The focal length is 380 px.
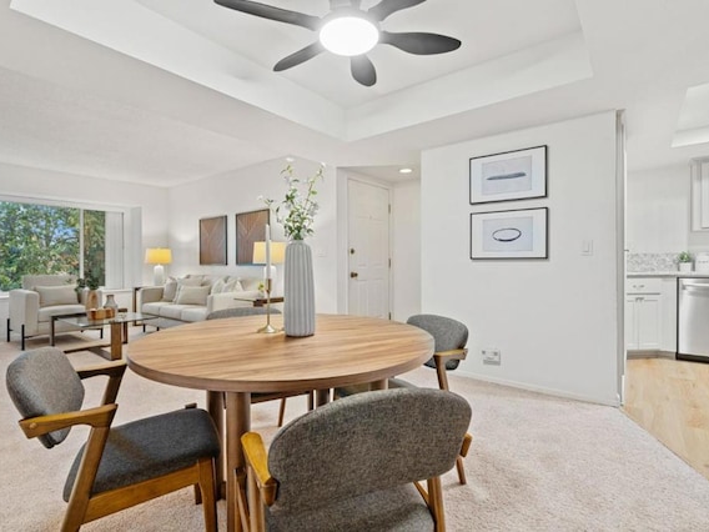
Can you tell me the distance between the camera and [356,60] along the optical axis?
2.03 m

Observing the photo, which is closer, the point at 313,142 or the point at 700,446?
the point at 700,446

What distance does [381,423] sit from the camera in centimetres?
74

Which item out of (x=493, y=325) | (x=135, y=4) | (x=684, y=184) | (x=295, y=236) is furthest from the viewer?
(x=684, y=184)

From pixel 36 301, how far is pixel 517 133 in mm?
5699

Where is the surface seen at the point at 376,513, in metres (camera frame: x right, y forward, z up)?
(0.05, 0.92, -0.61)

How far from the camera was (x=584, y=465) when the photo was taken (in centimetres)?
196

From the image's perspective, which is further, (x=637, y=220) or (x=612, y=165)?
(x=637, y=220)

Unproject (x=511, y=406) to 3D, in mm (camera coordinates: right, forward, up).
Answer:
(1120, 2721, -1006)

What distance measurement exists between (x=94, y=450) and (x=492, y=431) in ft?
6.87

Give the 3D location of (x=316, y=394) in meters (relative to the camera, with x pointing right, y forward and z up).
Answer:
(-0.20, 2.01, -0.68)

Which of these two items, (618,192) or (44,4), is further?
(618,192)

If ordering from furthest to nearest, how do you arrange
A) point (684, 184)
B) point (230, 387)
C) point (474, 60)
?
point (684, 184), point (474, 60), point (230, 387)

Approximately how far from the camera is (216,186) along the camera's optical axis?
20.2 feet

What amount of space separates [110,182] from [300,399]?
551cm

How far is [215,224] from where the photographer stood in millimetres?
6079

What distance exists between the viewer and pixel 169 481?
1.14 meters

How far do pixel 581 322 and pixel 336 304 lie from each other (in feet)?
8.47

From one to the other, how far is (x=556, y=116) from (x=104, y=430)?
10.7ft

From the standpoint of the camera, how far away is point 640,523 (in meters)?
1.53

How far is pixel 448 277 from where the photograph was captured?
3517mm

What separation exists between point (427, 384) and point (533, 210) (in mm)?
1671

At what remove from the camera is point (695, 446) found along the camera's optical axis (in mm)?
2170
